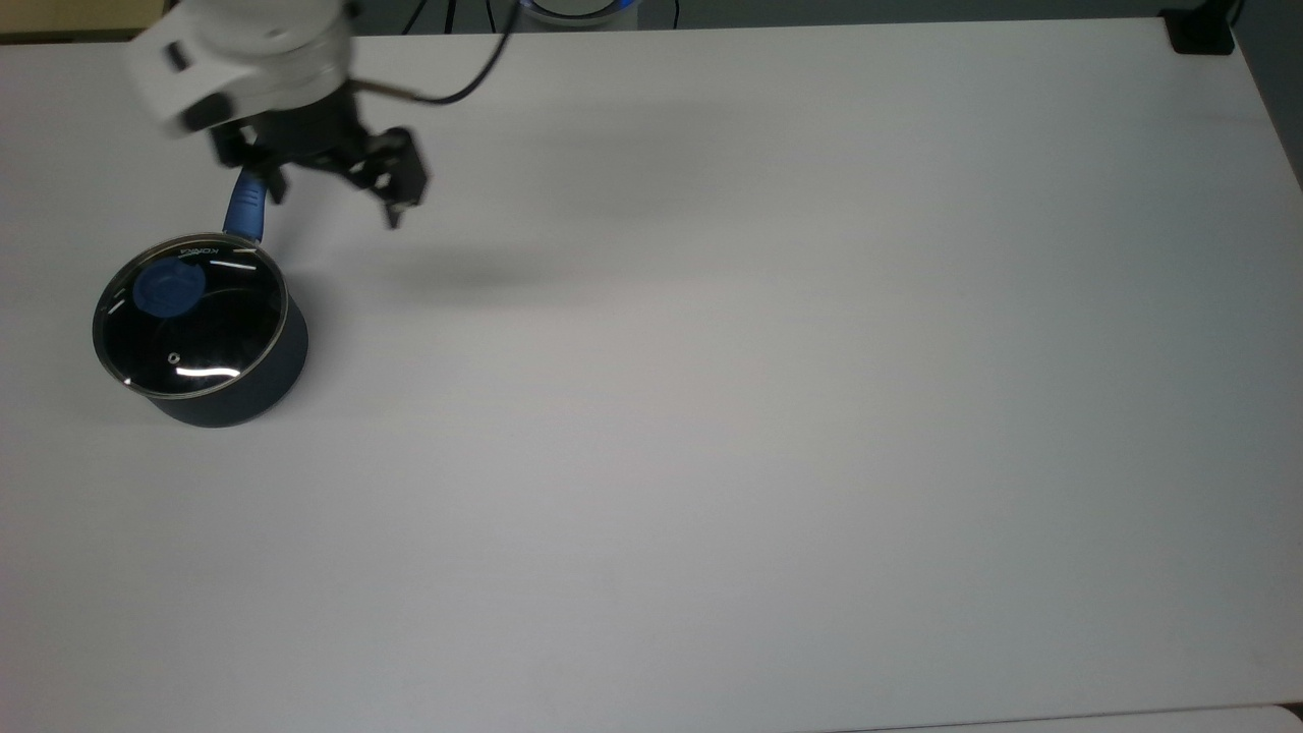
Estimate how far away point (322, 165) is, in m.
0.640
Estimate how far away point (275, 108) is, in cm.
56.6
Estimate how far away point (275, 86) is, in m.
0.531
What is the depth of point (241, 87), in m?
0.521
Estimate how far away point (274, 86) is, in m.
0.531
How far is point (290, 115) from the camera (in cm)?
56.5
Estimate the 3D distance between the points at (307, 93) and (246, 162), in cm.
16.2
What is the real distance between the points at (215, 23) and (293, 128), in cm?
9.3
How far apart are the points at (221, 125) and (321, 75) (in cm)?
13.4
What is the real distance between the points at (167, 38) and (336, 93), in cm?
9.6
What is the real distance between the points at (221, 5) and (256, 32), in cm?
2.3
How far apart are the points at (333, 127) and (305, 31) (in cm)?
9.1
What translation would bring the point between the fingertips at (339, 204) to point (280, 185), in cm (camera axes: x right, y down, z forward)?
-4.2, -1.2, -1.3
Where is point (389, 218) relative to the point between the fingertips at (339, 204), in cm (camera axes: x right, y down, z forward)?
4.4, 1.4, -1.4
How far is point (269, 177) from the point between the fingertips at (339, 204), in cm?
5.7
